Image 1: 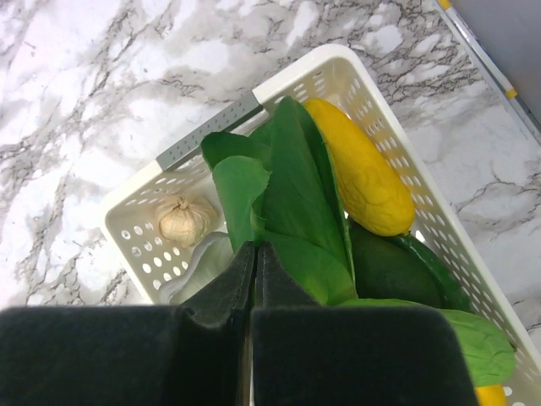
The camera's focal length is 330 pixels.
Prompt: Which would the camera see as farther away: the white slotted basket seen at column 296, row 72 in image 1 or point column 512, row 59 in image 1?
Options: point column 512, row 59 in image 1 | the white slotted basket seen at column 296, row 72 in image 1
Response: point column 512, row 59 in image 1

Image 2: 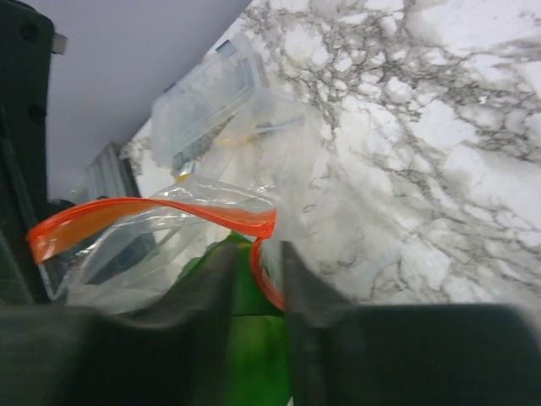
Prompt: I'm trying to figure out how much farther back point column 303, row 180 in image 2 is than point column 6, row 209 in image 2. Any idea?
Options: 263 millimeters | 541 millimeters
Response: 263 millimeters

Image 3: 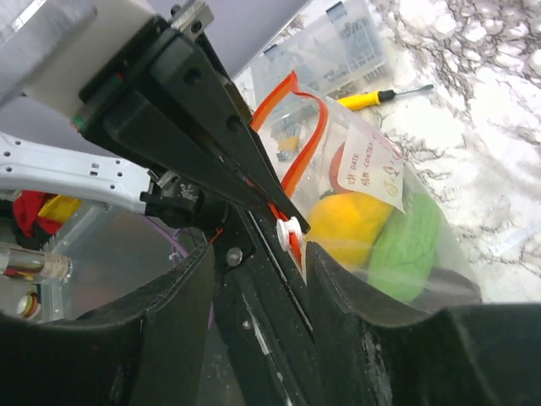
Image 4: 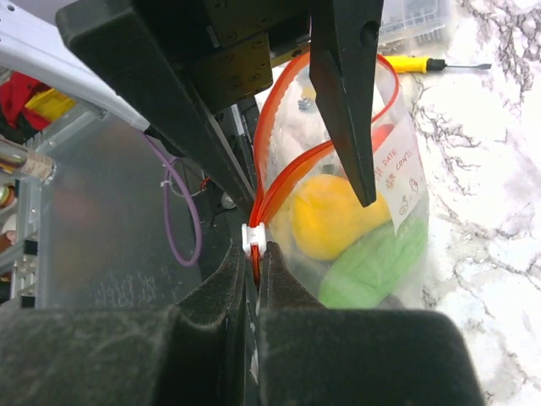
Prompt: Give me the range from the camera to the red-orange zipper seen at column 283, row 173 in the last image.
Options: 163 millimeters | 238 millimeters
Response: 163 millimeters

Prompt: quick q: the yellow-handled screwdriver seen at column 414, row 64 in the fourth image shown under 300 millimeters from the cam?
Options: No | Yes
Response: No

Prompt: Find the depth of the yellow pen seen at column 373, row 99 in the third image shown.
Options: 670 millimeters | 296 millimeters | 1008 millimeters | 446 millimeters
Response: 446 millimeters

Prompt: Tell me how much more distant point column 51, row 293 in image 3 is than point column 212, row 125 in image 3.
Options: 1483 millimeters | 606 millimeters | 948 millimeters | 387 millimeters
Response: 606 millimeters

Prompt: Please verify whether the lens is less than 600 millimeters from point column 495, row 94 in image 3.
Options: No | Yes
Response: Yes

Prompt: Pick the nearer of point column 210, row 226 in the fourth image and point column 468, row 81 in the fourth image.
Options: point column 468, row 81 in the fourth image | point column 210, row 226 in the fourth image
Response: point column 468, row 81 in the fourth image

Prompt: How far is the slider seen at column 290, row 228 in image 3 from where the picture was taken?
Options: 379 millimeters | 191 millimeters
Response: 191 millimeters

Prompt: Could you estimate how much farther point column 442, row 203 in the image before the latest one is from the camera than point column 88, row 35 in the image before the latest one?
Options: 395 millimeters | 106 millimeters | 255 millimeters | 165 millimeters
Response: 255 millimeters

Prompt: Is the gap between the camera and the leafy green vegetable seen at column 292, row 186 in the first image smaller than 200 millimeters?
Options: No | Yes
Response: Yes

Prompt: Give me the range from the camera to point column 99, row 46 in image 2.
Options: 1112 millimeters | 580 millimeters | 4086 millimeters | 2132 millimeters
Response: 580 millimeters

